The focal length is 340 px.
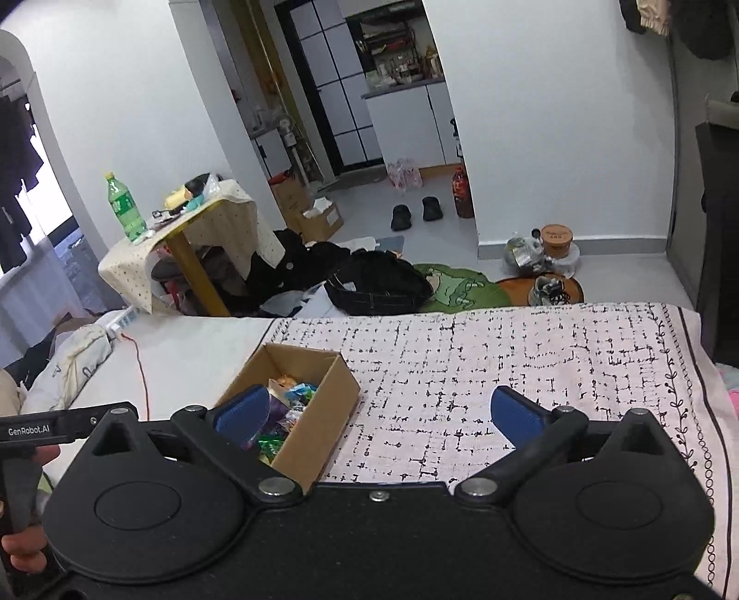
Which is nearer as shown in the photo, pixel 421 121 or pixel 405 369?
pixel 405 369

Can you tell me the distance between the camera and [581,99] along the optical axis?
93.6 centimetres

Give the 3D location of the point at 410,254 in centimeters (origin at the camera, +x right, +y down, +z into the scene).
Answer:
(15.7, -25.1, 172.6)

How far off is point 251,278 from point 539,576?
1632 mm

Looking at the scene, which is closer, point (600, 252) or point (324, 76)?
point (600, 252)

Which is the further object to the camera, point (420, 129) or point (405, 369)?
point (420, 129)

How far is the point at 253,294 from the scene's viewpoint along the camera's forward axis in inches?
62.91

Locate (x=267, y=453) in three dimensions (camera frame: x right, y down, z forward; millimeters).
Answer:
(-140, 187, 389)

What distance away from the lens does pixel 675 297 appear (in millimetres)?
972

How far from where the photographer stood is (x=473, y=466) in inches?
14.69

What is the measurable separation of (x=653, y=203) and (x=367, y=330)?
1.335m

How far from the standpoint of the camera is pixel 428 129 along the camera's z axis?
2309mm

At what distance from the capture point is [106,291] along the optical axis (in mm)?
1895

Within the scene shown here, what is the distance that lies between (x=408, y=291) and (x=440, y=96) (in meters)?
1.684

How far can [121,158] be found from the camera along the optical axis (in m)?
1.241

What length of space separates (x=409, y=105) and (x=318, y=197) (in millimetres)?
1180

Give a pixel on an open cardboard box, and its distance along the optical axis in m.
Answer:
(336,393), 0.453 m

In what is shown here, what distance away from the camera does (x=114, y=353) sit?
886 millimetres
